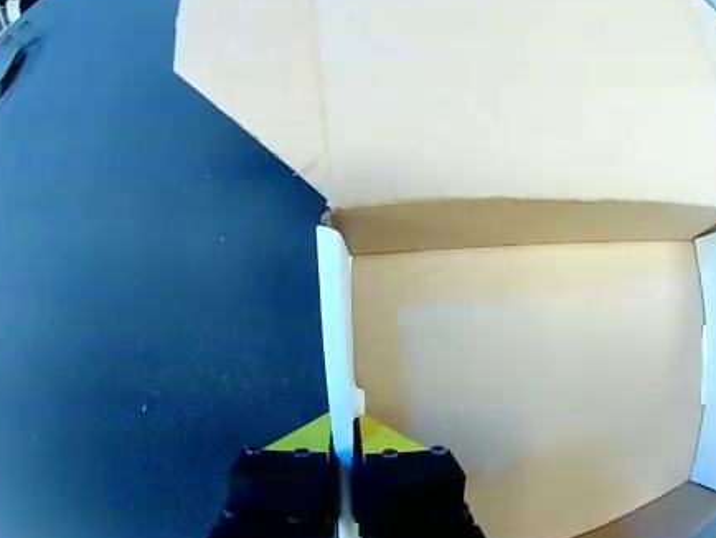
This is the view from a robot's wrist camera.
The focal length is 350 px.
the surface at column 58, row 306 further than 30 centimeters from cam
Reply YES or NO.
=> NO
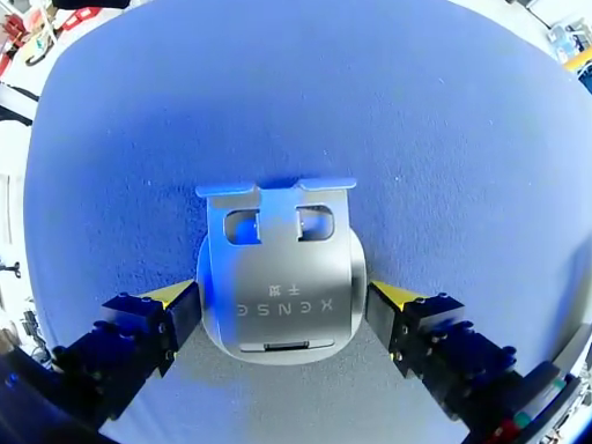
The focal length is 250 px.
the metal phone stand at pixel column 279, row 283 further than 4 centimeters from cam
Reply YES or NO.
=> YES
